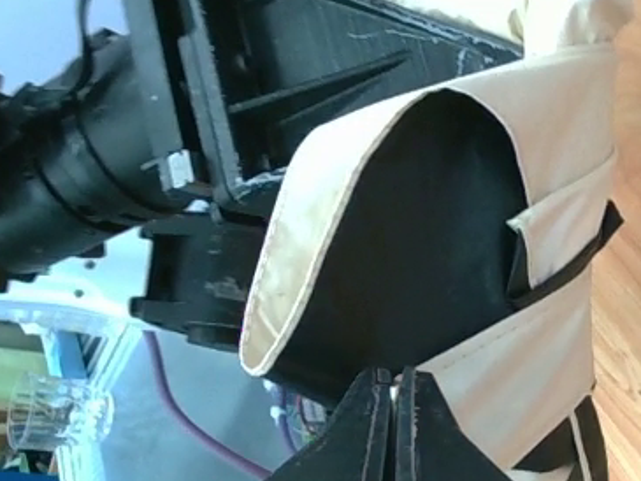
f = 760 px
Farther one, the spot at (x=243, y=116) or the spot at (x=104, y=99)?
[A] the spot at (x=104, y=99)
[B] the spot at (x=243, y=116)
A

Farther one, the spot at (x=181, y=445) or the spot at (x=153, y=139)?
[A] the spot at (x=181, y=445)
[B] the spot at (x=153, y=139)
A

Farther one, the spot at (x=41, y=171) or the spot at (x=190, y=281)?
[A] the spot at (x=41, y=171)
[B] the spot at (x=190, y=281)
B

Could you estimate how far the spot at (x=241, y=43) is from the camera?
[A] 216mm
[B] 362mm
A

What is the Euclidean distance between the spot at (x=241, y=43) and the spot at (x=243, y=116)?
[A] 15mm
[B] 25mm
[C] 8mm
B

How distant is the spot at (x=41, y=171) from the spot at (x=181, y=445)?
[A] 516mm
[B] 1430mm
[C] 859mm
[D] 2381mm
A

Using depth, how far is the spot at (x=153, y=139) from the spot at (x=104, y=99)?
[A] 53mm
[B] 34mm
B

